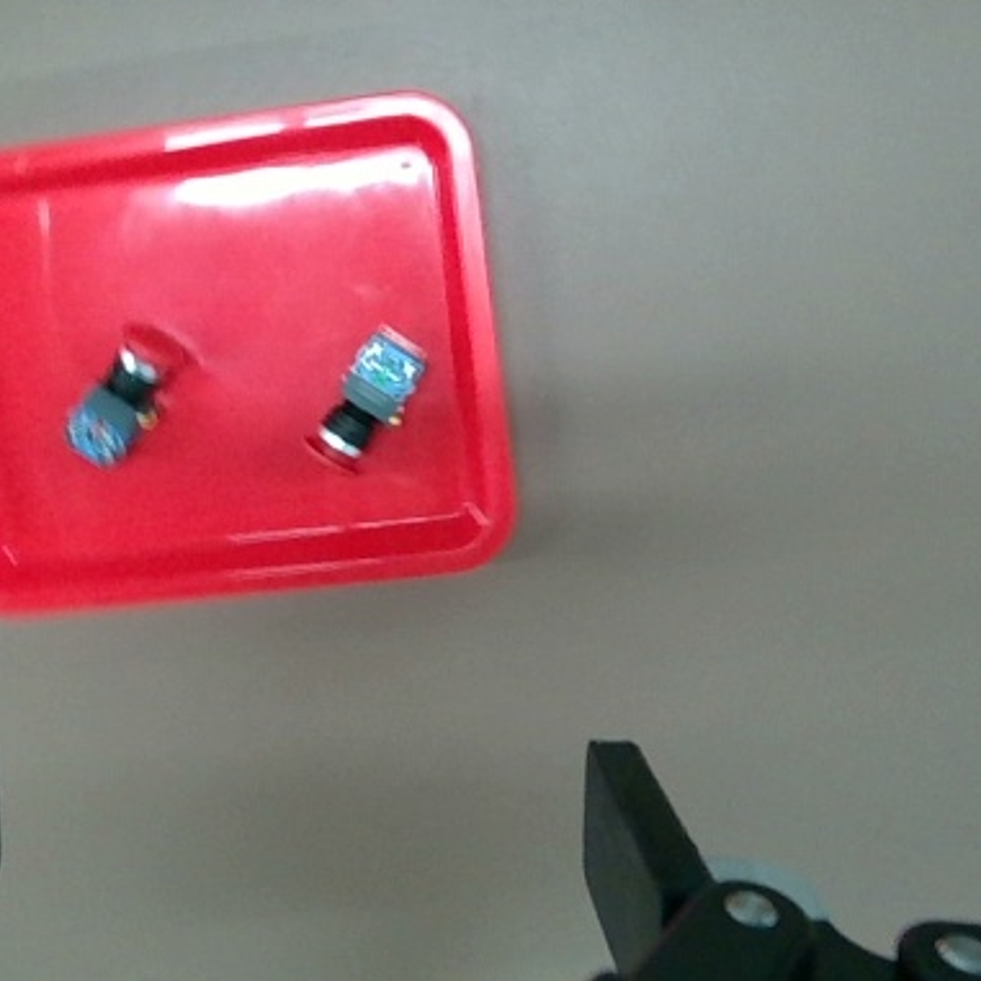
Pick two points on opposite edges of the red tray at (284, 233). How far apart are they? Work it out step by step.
Actual size ≈ 26.1 cm
Opposite edges: (169, 128), (228, 593)
Apparent size = √((228 − 169)² + (593 − 128)²) = 469 px
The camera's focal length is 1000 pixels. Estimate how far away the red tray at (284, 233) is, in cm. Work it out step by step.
Depth = focal length × actual size / apparent size = 1000 × 26.1 / 469 = 55.7 cm
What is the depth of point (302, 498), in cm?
58.8
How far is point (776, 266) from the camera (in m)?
0.55
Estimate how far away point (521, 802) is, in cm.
60.7
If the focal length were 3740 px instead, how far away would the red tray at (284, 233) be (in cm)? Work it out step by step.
Depth = focal length × actual size / apparent size = 3740 × 26.1 / 469 = 208.1 cm
